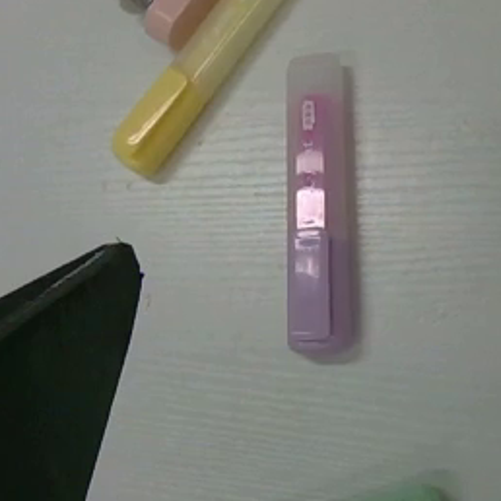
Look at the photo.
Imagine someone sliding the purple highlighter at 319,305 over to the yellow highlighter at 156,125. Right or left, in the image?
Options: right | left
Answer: left
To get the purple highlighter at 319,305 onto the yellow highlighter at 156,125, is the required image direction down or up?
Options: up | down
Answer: up
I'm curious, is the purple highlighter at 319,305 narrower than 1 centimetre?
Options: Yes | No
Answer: No
